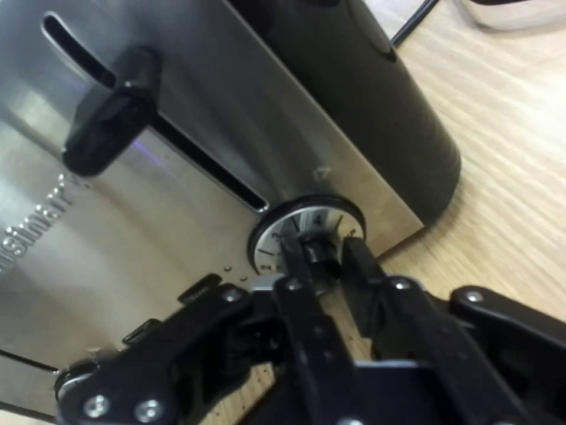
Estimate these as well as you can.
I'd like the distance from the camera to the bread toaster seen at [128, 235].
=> 16 cm
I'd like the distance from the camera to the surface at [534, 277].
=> 17 cm
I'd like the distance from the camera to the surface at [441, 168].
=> 19 cm
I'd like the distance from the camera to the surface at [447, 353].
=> 9 cm
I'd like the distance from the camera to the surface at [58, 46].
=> 11 cm
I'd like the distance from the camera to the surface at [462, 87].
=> 24 cm
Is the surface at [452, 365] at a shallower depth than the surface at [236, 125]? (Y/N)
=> Y
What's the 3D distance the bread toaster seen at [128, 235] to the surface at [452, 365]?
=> 12 cm
